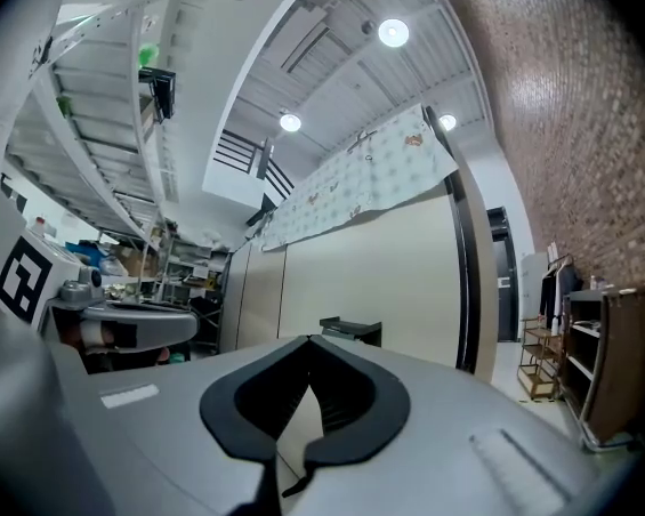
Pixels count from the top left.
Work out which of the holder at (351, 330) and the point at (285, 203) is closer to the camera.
holder at (351, 330)
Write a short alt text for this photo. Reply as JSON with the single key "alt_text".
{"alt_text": "Fisheye view past a black gripper in a room with a patterned cloth draped over a tall pale panel, a mosaic-like wall and shelves on the right."}
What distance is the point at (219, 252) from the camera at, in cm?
321
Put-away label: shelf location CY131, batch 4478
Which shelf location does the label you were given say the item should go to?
The label says the item should go to shelf location CY131.
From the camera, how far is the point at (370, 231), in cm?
60
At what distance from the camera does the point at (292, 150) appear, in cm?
515
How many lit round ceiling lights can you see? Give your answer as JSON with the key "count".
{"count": 3}
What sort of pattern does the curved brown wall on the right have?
Small mosaic-like tiles
